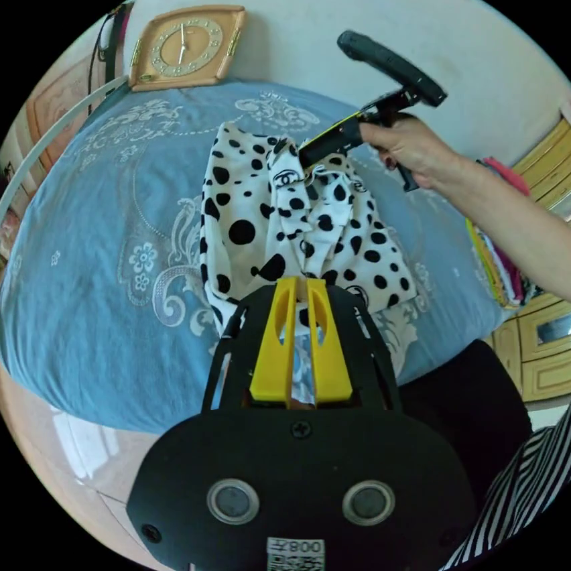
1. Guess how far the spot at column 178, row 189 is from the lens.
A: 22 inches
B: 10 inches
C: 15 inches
B: 10 inches
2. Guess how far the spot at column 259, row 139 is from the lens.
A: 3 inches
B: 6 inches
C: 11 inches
C: 11 inches
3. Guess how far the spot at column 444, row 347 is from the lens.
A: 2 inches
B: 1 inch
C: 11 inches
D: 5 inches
C: 11 inches
